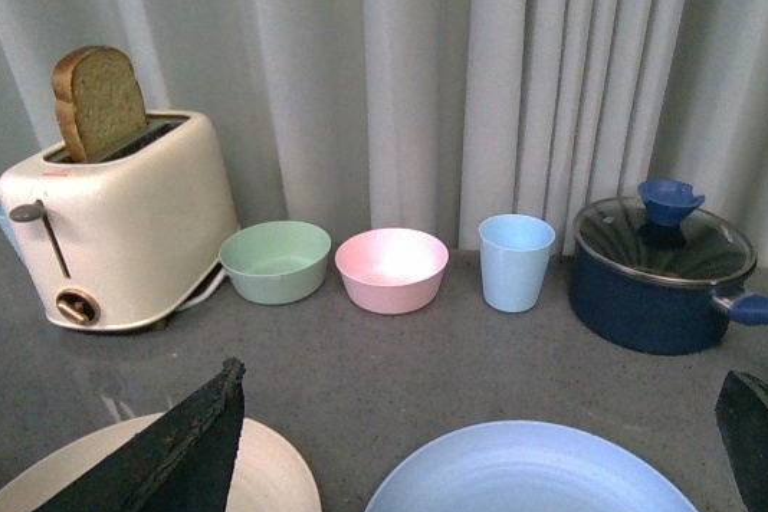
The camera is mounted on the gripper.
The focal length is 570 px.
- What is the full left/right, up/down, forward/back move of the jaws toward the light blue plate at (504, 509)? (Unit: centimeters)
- Right by 4.2 centimeters, down by 27.0 centimeters, forward by 17.3 centimeters.
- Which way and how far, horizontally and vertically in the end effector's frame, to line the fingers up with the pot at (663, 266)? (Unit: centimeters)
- Right by 19.7 centimeters, down by 18.7 centimeters.
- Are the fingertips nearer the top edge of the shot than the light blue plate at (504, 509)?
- Yes.
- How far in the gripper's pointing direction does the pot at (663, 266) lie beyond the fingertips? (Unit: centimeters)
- 35.6 centimeters.
